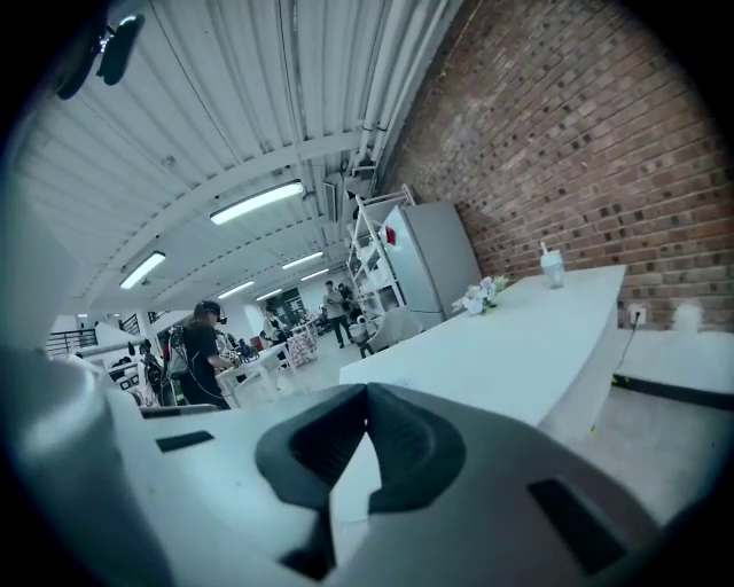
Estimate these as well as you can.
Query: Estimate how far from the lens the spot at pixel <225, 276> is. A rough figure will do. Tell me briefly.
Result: The spot at pixel <225, 276> sits about 4.1 m away.
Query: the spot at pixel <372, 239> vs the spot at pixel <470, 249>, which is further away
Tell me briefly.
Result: My answer is the spot at pixel <372, 239>.
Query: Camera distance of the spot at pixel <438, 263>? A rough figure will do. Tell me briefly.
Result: Close to 1.2 m.
